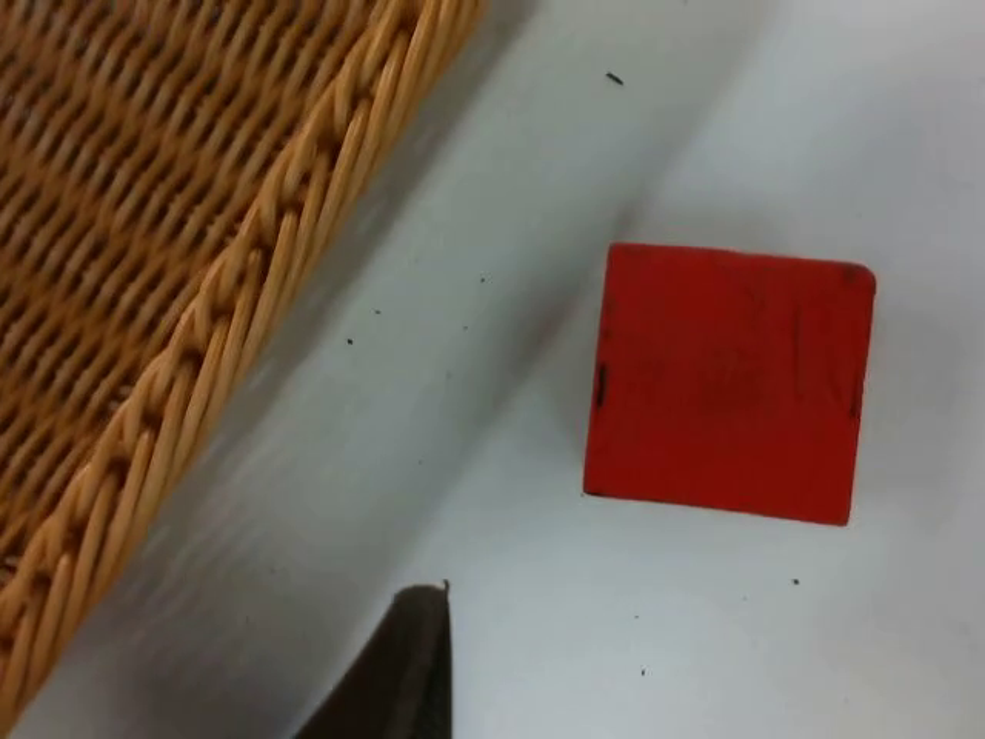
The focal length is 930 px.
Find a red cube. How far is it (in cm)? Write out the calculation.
Location: (724, 384)
Opposite edges: (596, 366), (862, 396)
Span in pixels = √((862 − 596)² + (396 − 366)²) = 268 px
Real span ≈ 4.8 cm
Distance = focal length × real span / span in pixels = 930 × 4.8 / 268 = 16.7 cm
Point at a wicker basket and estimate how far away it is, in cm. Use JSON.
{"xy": [233, 308], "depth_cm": 17.2}
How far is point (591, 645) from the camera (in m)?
0.227
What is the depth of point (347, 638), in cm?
23.4
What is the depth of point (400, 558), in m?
0.233
